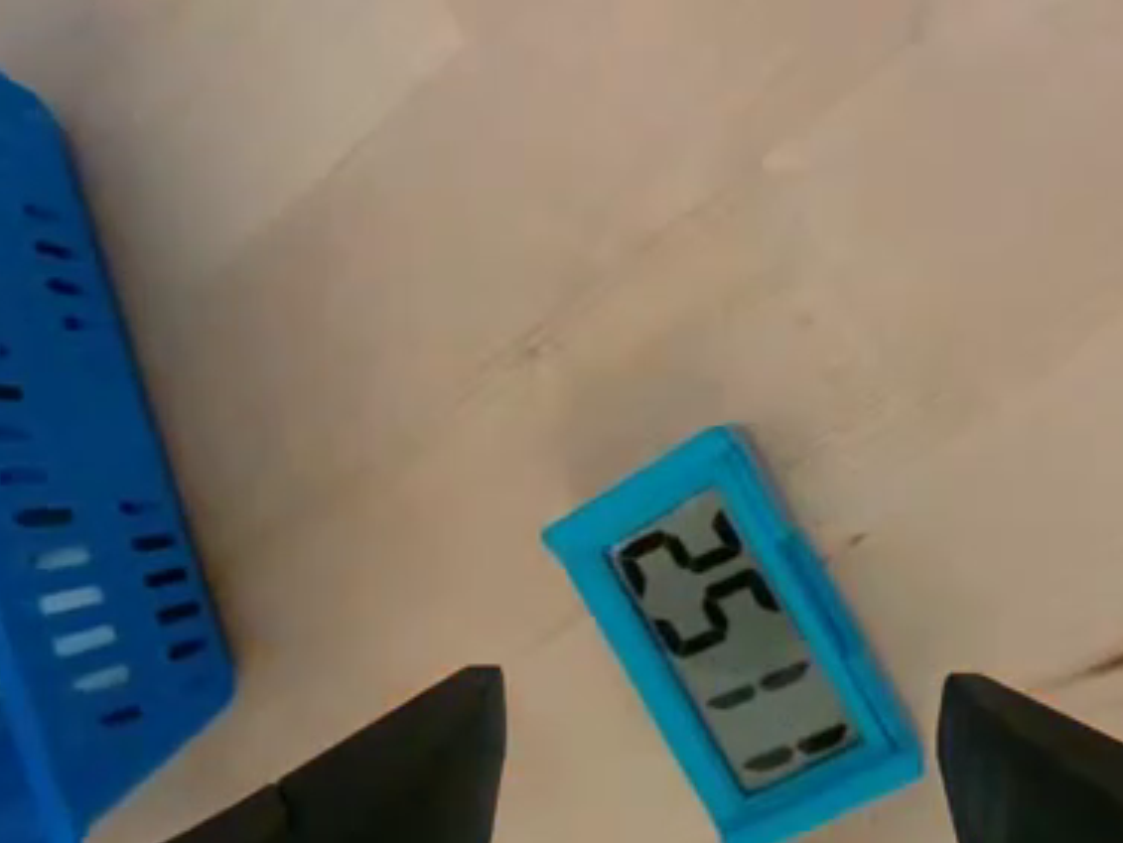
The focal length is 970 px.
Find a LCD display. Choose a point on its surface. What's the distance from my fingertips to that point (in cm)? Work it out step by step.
Where the fingertips would meet: at (718, 712), depth ≈ 11.0 cm
LCD display: at (731, 659), depth ≈ 15.4 cm
Ahead = object depth - fingertip depth = 15.4 - 11.0 = 4.4 cm
Right of the fingertips ≈ 0.6 cm
Down from the fingertips ≈ 0.0 cm
Distance = √(ahead² + right² + down²) = √(4.4² + 0.6² + 0.0²) = 4.4 cm
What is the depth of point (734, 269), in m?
0.157
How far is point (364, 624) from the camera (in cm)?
18.6
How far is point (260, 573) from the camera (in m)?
0.191
